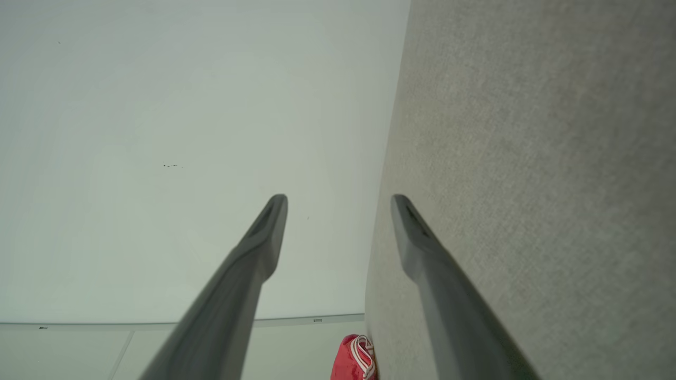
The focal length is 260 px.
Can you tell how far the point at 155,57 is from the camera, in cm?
~50.6 cm
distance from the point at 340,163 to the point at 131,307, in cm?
~98.2 cm
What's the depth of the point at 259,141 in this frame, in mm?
~618 mm
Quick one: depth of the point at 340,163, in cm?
~66.6 cm
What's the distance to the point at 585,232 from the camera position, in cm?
~10.3 cm
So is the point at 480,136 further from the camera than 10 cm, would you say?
yes
